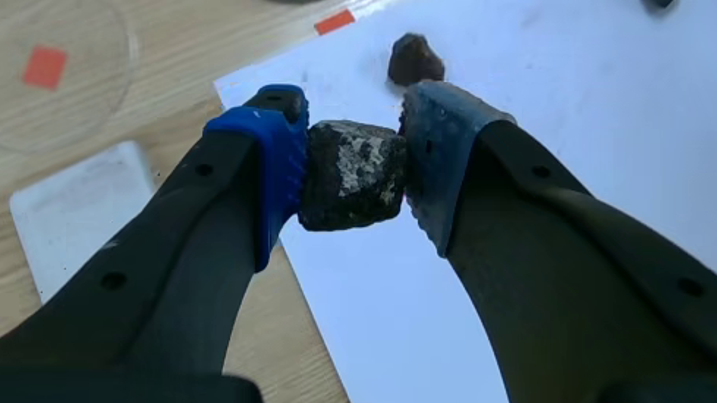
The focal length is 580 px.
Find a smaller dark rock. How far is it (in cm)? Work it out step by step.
Position in the image: (414, 60)
Edges: (389, 60), (440, 60)
Size in the image = 440 - 389 = 51 px
Real size ≈ 2.3 cm
Depth = focal length * real size / size in the image = 580 * 2.3 / 51 = 26.2 cm
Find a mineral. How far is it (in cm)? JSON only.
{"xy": [349, 179], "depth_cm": 12.6}
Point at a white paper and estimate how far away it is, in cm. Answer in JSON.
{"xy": [593, 60], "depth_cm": 27.6}
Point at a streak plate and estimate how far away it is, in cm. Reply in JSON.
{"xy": [85, 211], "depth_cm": 24.8}
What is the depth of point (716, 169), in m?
0.259
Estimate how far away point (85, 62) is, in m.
0.284
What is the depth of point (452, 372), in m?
0.236
